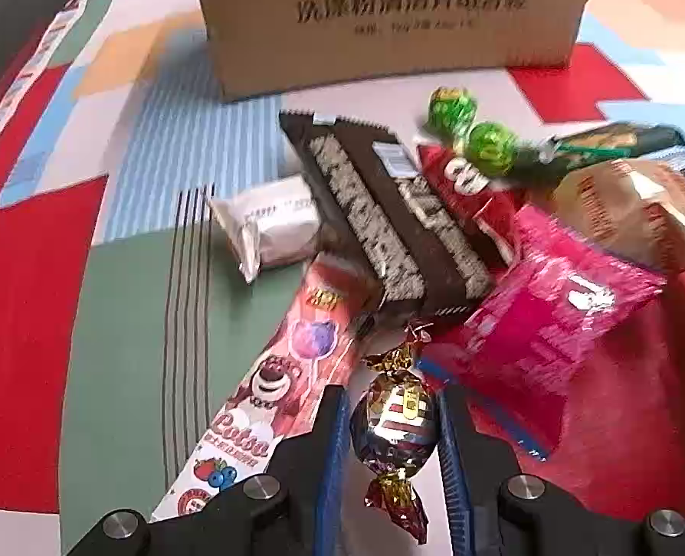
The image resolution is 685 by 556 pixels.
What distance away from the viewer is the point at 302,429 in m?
0.14

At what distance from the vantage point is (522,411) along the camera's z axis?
0.14 meters

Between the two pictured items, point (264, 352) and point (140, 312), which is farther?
point (140, 312)

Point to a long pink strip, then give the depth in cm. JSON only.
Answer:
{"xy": [276, 396], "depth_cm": 15.2}

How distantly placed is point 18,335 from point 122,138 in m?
0.14

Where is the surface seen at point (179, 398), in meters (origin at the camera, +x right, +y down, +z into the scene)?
(-0.062, 0.045, 0.166)

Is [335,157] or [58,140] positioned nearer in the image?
[335,157]

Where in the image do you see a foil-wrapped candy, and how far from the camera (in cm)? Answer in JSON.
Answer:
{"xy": [396, 428], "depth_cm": 10.6}

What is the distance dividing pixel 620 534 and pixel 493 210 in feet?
0.42

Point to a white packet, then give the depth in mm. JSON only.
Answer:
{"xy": [268, 224], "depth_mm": 175}

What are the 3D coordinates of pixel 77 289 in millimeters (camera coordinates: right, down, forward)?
(-128, 5, 201)

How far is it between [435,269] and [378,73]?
16.4 centimetres

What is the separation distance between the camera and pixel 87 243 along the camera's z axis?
21.8cm

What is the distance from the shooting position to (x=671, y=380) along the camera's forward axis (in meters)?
0.15

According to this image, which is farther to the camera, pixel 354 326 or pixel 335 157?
pixel 335 157

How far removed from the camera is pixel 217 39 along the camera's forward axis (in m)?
0.23

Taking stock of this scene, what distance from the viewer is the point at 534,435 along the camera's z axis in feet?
0.46

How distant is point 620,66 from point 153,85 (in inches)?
13.45

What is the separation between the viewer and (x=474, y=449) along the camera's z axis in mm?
90

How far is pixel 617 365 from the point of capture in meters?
0.15
